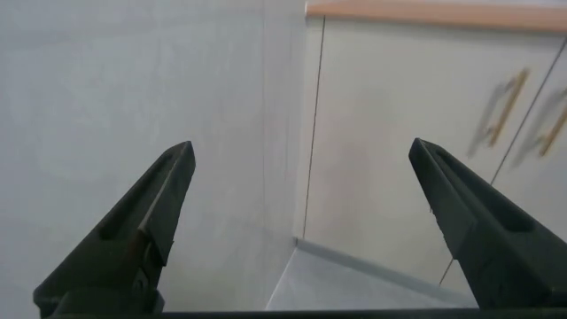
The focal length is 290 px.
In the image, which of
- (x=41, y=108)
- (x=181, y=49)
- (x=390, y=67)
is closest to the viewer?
(x=41, y=108)

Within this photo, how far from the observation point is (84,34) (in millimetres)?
199

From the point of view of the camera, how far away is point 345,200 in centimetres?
77.6

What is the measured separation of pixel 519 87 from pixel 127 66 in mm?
624

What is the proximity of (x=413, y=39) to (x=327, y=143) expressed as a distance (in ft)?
0.950

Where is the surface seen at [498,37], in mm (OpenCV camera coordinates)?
(378, -221, 490)

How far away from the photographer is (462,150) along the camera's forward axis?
0.602 m

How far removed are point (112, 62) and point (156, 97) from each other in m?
0.054

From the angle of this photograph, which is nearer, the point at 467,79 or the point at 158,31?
the point at 158,31

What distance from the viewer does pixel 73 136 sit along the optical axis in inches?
8.25

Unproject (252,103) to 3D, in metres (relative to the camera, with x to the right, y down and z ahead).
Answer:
(-0.046, -0.099, 0.468)

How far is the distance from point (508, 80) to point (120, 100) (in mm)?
623

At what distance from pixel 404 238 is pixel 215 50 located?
2.226ft

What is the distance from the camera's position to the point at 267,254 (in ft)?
2.433

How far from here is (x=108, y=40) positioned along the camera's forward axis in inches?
8.49

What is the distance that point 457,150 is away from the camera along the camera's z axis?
23.85 inches

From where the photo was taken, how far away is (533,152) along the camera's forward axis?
1.820 feet

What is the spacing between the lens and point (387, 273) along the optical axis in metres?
0.906

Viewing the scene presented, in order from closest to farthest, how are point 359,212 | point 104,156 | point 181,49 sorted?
point 104,156 → point 181,49 → point 359,212

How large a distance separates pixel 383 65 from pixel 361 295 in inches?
26.68

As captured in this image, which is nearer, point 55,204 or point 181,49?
point 55,204

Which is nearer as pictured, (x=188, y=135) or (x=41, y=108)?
(x=41, y=108)

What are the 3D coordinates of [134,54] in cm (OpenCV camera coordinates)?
(-12.3, -9.2, 23.9)
